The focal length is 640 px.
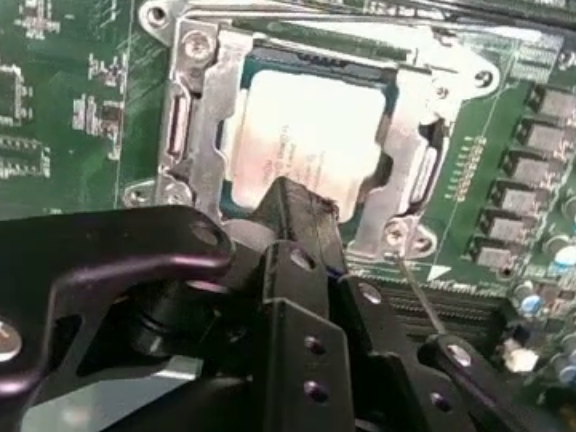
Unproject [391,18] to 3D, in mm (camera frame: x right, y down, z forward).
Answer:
(28, -54, 180)

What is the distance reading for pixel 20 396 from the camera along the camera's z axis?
6.5 cm

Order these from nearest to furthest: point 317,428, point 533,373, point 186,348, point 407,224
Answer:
1. point 317,428
2. point 186,348
3. point 407,224
4. point 533,373

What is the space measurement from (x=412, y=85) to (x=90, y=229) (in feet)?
0.378

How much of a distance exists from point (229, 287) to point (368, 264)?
11.3cm

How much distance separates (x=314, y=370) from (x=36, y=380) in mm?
37

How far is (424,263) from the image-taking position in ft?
0.721

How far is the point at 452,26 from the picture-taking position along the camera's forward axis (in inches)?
7.17

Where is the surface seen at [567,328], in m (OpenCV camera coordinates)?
(0.103, 0.042, 0.236)

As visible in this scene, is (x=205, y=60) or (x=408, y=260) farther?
(x=408, y=260)

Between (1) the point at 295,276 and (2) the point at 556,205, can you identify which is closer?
(1) the point at 295,276

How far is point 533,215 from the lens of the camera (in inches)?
8.37

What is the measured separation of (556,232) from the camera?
216 mm

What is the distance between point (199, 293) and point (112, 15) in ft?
0.342

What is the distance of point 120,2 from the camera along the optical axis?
175 mm

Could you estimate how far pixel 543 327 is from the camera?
0.215 metres

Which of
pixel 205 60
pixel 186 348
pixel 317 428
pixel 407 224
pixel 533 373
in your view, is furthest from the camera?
pixel 533 373

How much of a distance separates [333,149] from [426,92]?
0.031 meters

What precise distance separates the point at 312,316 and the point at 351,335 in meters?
0.015

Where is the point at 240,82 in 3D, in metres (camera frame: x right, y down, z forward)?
(-0.013, -0.037, 0.180)

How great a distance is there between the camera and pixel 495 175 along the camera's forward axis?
0.674 ft

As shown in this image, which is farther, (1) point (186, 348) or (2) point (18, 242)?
(1) point (186, 348)

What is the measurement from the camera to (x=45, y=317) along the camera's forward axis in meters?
0.075
